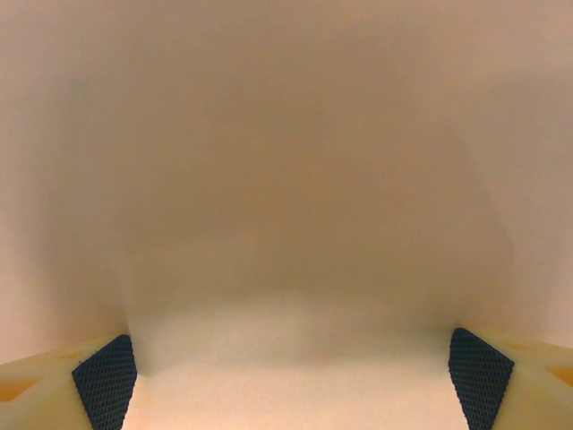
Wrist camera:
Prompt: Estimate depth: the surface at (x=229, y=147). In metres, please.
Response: 0.076

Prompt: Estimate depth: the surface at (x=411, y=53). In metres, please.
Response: 0.071

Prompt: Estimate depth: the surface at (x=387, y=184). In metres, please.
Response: 0.079

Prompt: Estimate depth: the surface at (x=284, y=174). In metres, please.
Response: 0.078

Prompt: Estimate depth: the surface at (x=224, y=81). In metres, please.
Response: 0.072

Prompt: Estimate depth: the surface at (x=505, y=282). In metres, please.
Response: 0.087

